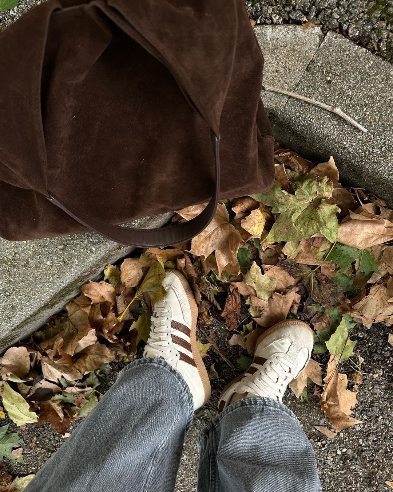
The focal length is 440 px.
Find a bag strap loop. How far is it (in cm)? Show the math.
Pixel: (151, 233)
Endpoints: (85, 226), (216, 205)
Size in the image = sqrt((216 - 85)**2 + (226 - 205)**2) = 133 px
Actual size ~ 18.7 cm
Distance from the camera = focal length * actual size / size in the image = 440 * 18.7 / 133 = 61.9 cm
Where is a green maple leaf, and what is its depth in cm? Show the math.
Pixel: (301, 209)
Endpoints: (251, 195), (339, 210)
Size in the image = sqrt((339 - 251)**2 + (210 - 195)**2) = 89 px
Actual size ~ 14.5 cm
Distance from the camera = focal length * actual size / size in the image = 440 * 14.5 / 89 = 71.7 cm
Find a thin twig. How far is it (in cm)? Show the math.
Pixel: (320, 104)
Endpoints: (262, 85), (366, 129)
Size in the image = sqrt((366 - 262)**2 + (129 - 85)**2) = 113 px
Actual size ~ 17.5 cm
Distance from the camera = focal length * actual size / size in the image = 440 * 17.5 / 113 = 68.1 cm
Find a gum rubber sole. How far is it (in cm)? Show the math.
Pixel: (193, 335)
Endpoints: (177, 270), (207, 400)
Size in the image = sqrt((207 - 177)**2 + (400 - 270)**2) = 133 px
Actual size ~ 25.0 cm
Distance from the camera = focal length * actual size / size in the image = 440 * 25.0 / 133 = 82.7 cm
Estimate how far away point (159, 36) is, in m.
0.464
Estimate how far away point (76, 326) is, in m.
0.821
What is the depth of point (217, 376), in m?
0.850
